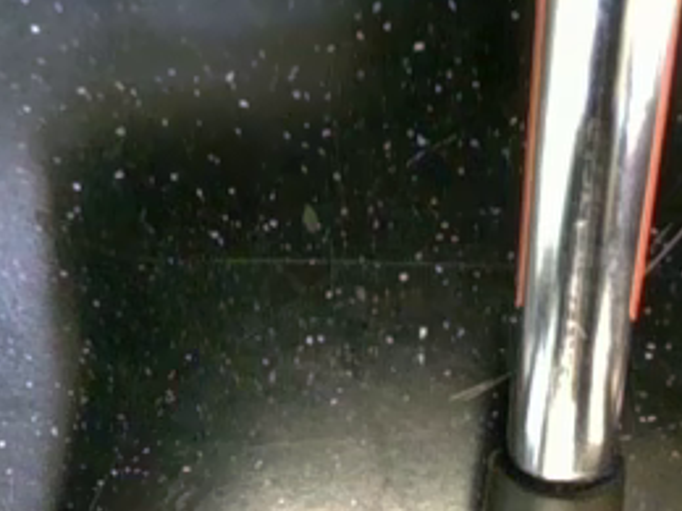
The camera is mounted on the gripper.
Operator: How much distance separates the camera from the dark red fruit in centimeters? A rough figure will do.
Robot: I can't answer that: there isn't a dark red fruit in the photo.
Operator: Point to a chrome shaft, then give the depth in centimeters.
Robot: (586, 137), 7 centimetres
